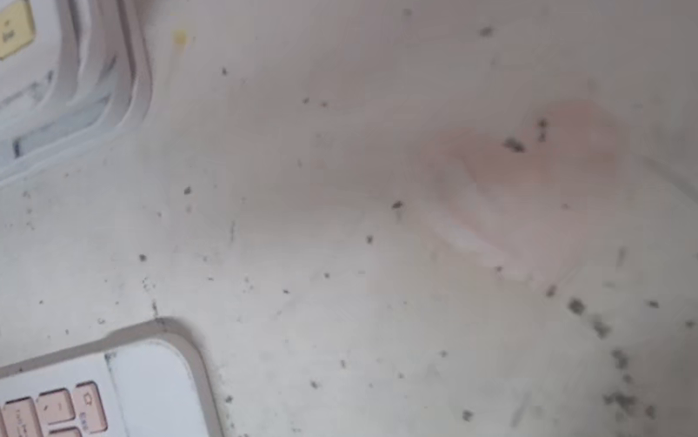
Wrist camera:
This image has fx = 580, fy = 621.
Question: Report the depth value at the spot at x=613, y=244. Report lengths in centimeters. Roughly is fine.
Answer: 12 centimeters

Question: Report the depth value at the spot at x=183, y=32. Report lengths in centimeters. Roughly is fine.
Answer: 15 centimeters

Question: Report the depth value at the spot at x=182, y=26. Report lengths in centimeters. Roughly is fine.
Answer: 15 centimeters

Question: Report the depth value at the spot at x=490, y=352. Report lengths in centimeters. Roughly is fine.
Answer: 13 centimeters

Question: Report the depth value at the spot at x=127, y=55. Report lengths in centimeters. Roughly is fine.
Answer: 15 centimeters

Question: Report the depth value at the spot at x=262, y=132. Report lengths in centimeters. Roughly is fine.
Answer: 15 centimeters

